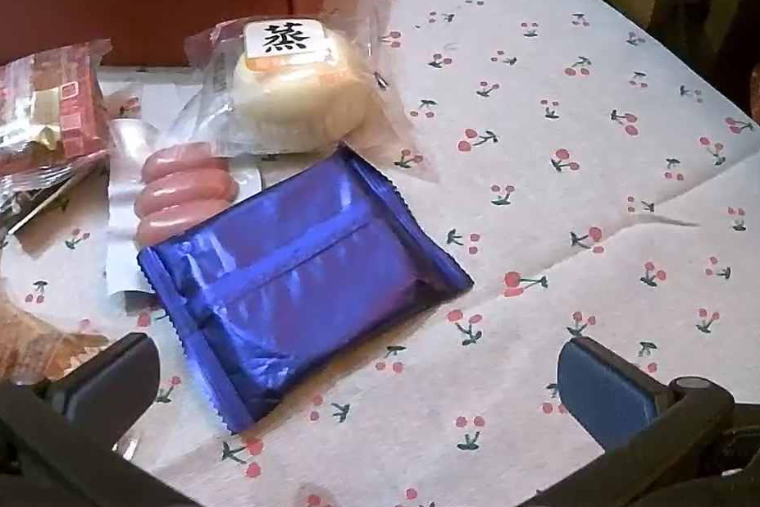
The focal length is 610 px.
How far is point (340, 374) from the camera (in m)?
0.211
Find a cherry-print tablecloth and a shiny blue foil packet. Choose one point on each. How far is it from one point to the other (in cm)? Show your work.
Cherry-print tablecloth: at (599, 138), depth: about 27.0 cm
Shiny blue foil packet: at (298, 273), depth: about 21.9 cm
Gap across the image: about 14.5 cm
Depth gap = 27.0 - 21.9 = 5.1 cm
Distance = sqrt(gap across the image^2 + depth gap^2) = sqrt(14.5^2 + 5.1^2) = 15.4 cm
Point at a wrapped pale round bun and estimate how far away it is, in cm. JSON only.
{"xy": [294, 88], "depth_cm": 24.4}
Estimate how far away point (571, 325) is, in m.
0.217
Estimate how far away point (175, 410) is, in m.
0.205
